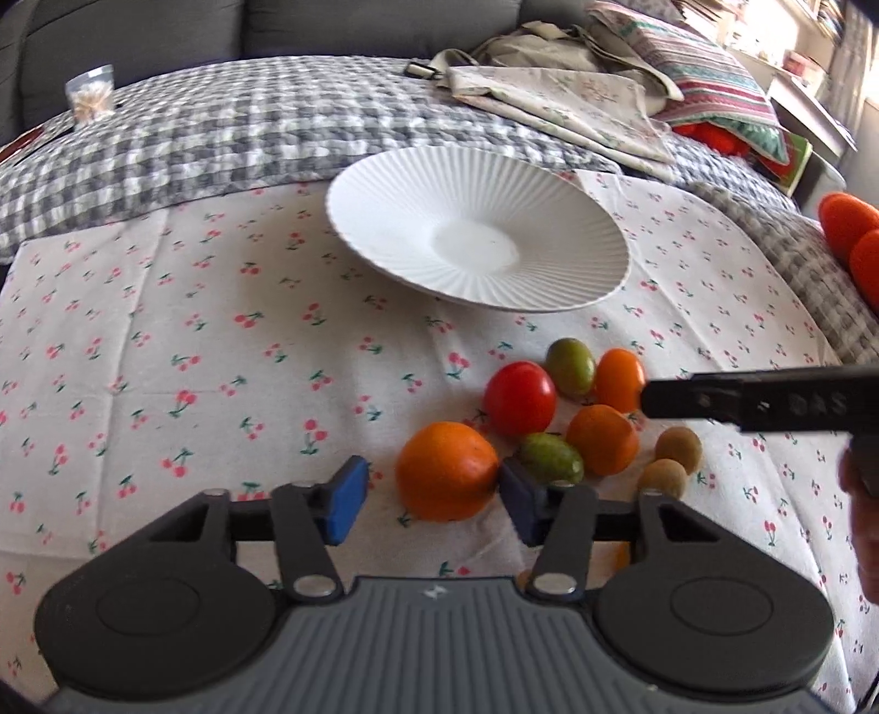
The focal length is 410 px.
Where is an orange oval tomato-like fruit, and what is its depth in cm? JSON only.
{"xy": [619, 379], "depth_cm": 20.6}
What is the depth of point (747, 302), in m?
0.310
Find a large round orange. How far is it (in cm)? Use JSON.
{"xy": [446, 470], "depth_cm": 14.0}
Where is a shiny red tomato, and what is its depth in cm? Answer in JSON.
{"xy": [519, 397], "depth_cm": 18.7}
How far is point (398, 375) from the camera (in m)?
0.216
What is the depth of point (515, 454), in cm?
17.8
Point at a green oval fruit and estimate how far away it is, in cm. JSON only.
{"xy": [570, 366], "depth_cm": 21.3}
